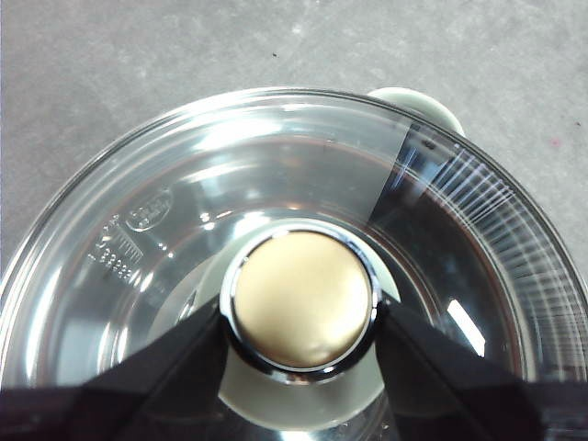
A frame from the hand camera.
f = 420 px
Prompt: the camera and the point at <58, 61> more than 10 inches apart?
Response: yes

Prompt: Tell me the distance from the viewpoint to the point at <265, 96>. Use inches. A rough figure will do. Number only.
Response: 8

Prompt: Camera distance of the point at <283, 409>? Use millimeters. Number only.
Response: 117

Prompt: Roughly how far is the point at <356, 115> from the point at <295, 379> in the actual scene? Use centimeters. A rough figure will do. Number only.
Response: 14

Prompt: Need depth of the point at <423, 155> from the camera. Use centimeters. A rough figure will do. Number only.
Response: 21

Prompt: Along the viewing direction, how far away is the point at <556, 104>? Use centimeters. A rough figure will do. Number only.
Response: 40

